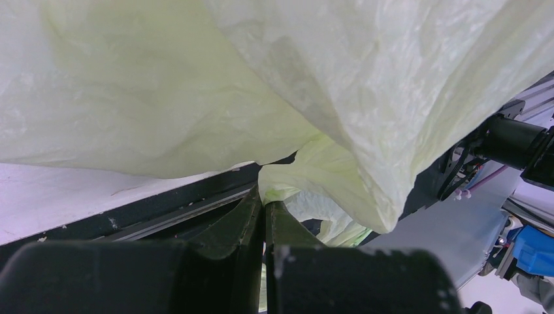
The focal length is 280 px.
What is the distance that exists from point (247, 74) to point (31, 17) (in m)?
0.105

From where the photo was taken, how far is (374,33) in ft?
0.391

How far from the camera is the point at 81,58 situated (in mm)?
139

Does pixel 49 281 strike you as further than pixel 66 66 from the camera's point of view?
No

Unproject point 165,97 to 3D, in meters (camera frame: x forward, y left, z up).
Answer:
(0.166, 0.065, 0.037)

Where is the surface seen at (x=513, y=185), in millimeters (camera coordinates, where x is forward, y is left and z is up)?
(637, -543, -57)

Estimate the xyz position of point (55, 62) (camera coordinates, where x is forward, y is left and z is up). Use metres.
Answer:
(0.134, 0.106, 0.047)

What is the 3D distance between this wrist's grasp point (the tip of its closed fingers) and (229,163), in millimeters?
63

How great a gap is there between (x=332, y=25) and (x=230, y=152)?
0.110 metres

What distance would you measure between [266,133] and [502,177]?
1.969 ft

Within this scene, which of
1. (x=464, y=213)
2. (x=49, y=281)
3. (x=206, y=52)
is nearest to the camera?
(x=49, y=281)

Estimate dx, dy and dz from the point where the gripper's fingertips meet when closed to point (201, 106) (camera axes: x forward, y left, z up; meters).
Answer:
(0.027, 0.041, 0.051)

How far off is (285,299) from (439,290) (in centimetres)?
1.6

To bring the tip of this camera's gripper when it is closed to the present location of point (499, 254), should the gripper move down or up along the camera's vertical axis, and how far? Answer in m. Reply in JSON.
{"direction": "down", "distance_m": 0.377}

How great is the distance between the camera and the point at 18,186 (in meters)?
0.141

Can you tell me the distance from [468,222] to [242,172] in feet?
1.842

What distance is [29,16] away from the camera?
0.119 metres

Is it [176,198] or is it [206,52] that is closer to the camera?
[206,52]

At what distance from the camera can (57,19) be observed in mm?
128

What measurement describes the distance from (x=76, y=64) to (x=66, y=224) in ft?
0.293

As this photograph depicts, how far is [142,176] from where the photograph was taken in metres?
0.173

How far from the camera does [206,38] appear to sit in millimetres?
162

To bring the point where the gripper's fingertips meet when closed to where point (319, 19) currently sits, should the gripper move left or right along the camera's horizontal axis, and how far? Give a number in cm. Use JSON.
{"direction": "right", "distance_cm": 2.4}

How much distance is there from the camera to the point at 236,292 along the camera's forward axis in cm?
6.3

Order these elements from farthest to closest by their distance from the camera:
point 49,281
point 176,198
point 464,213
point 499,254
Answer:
point 499,254 → point 464,213 → point 176,198 → point 49,281

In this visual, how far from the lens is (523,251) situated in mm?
848

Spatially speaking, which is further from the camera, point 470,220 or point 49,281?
point 470,220
